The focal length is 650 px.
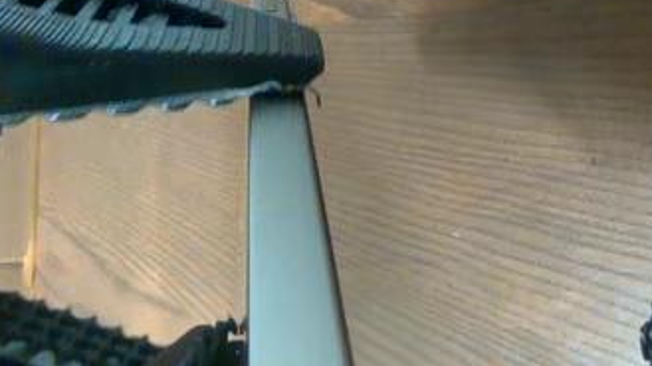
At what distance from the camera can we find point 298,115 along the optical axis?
3.45 inches

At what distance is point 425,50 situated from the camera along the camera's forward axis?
0.800 feet

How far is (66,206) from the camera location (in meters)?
0.675

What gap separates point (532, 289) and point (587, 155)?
1.92 inches

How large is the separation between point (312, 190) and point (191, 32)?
3.0cm

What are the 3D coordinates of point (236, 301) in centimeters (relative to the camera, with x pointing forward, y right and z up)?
(37.9, -4.8, -6.6)

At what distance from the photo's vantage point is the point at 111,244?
0.559 metres

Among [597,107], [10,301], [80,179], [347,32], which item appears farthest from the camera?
[80,179]

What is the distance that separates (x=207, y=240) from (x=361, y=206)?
157 mm

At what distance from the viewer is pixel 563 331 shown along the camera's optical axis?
0.196m

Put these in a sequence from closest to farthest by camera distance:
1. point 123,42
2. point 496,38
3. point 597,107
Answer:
point 123,42 < point 597,107 < point 496,38

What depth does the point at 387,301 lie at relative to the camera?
0.876 feet

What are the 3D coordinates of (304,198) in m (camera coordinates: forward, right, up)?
(0.073, -0.002, -0.002)

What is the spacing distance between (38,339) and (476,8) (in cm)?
16.4

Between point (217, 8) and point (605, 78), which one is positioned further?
point (605, 78)

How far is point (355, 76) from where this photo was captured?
0.922 feet

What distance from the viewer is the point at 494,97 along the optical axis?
21.5cm

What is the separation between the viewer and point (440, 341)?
0.794ft

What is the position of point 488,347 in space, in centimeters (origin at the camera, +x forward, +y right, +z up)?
(22.2, 5.7, -5.7)

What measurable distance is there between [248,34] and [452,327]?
17.2 centimetres

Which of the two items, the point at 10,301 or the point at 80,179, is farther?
the point at 80,179

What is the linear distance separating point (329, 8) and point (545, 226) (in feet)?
0.495

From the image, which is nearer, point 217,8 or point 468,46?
point 217,8
